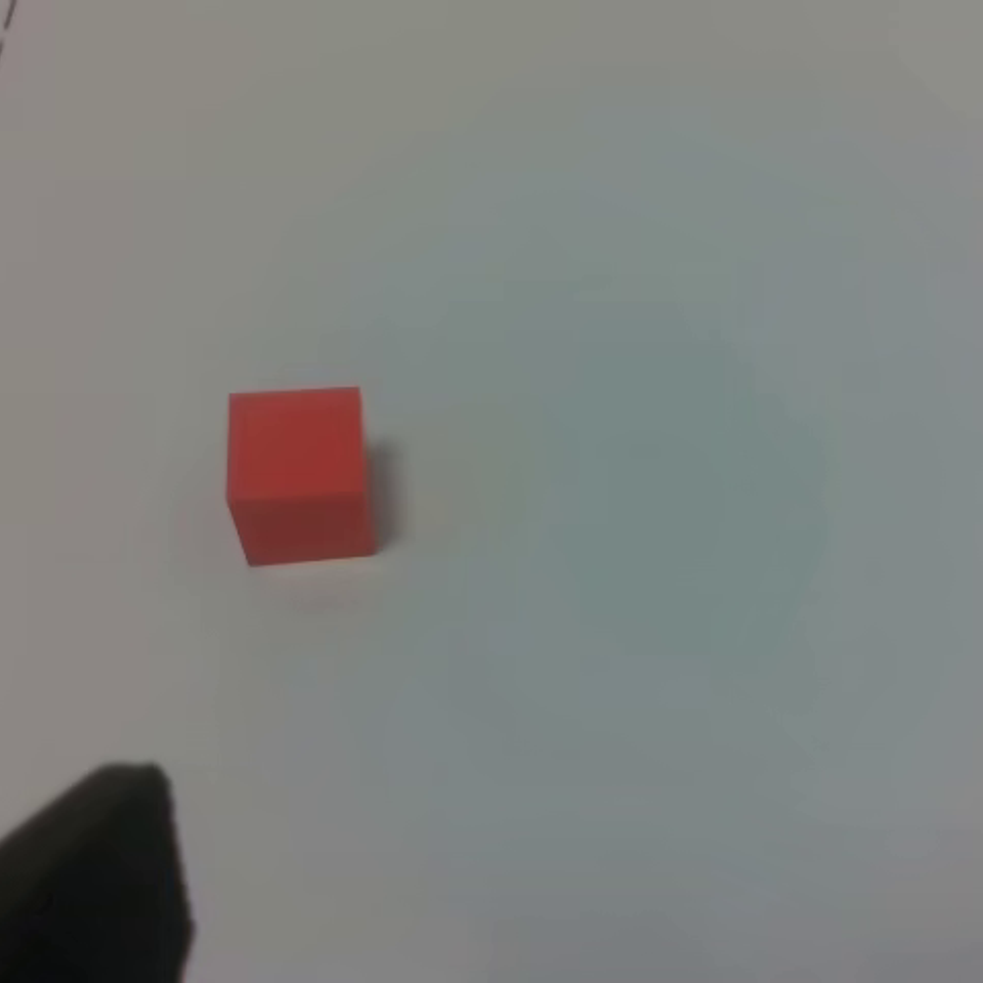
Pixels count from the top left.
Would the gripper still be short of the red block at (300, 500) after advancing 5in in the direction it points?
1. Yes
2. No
1.
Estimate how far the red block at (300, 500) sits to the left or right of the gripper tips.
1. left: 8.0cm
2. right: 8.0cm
1.
